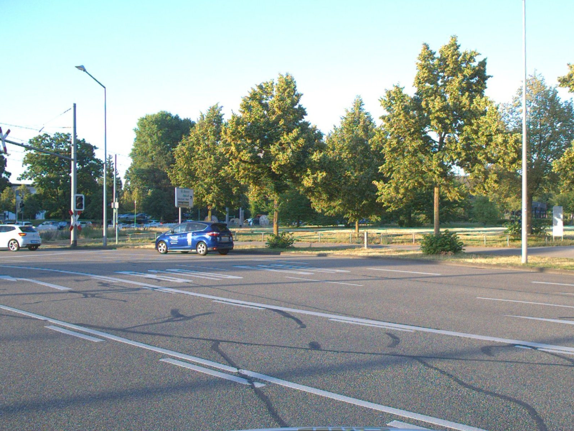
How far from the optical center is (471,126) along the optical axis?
24260 mm

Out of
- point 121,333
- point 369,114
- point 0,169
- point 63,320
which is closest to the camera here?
point 121,333

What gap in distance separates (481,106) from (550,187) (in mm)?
9476

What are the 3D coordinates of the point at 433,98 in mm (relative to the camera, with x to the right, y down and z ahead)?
(6100, -4661, 23887)

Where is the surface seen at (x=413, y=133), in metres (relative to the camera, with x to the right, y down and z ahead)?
(5.35, -3.30, 24.27)

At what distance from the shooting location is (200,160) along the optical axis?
45688mm

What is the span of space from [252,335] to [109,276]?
963cm

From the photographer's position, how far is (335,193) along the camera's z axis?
107 ft

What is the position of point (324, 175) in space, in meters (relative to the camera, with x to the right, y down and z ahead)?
(2.03, -2.03, 31.22)

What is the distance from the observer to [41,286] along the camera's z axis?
14110mm

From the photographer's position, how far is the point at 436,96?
996 inches

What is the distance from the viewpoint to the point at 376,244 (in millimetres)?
35631

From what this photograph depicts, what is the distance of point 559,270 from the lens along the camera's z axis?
1893 centimetres

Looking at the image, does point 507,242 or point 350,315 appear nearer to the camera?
point 350,315

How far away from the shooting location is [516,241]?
32103mm

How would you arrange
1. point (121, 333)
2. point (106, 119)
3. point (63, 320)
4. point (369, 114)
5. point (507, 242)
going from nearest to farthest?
1. point (121, 333)
2. point (63, 320)
3. point (507, 242)
4. point (106, 119)
5. point (369, 114)

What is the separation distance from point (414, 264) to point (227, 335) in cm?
1516

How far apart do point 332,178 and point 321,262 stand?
422 inches

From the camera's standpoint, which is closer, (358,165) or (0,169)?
(358,165)

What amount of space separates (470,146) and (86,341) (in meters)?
20.3

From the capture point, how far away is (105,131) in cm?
3689

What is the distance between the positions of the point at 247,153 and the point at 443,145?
402 inches
